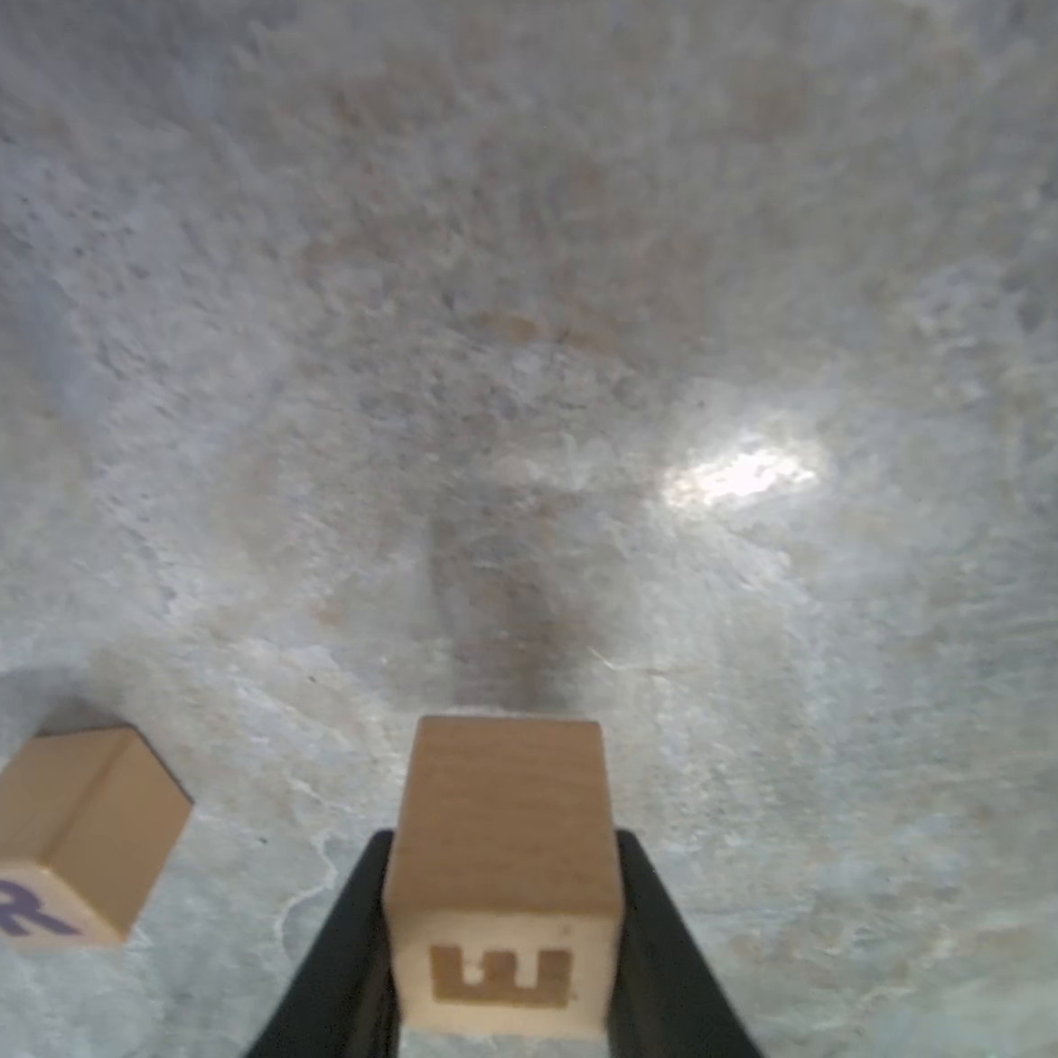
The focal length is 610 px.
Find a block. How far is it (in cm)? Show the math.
Location: (504, 867)
Endpoints: (387, 872), (620, 881)
Span in pixels = sqrt((620 - 387)**2 + (881 - 872)**2) = 233 px
Real span ~ 3.0 cm
Depth = focal length * real span / span in pixels = 610 * 3.0 / 233 = 7.9 cm
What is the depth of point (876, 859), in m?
0.137
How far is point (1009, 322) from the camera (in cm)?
7.6
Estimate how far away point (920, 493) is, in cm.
9.0
